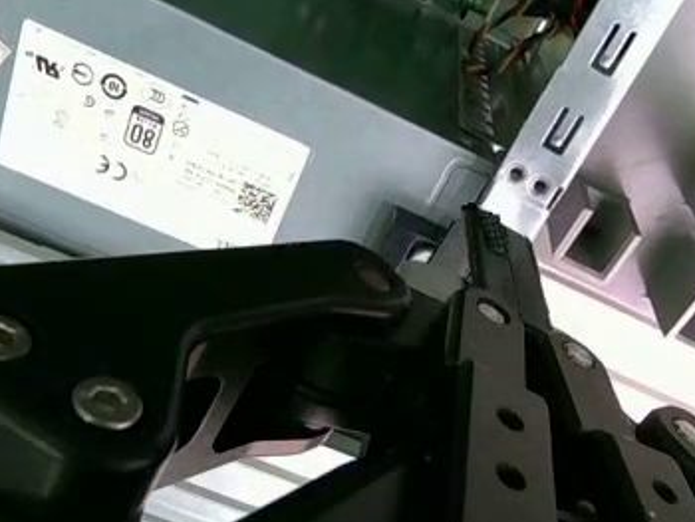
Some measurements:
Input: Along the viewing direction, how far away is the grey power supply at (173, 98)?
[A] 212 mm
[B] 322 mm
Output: A
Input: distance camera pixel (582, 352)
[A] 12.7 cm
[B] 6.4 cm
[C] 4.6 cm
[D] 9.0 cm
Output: A
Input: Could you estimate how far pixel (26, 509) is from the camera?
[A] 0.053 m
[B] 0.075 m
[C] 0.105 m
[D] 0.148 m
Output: B
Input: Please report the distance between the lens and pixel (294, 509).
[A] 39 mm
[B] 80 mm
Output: B
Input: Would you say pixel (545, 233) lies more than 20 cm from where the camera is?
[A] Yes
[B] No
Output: A
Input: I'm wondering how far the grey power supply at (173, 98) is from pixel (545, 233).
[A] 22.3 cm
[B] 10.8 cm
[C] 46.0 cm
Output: A
